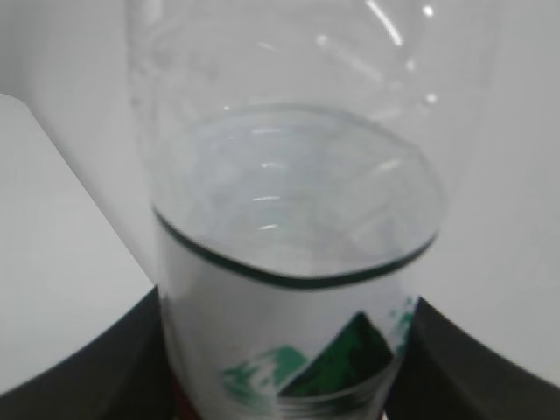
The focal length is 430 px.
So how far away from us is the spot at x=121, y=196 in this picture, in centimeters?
65.4
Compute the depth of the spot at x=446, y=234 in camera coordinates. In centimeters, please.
39.7
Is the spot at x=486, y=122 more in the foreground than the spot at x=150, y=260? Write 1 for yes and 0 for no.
1
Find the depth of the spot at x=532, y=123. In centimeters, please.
35.3
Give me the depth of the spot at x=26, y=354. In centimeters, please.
40.2
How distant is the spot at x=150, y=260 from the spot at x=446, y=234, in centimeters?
40.9
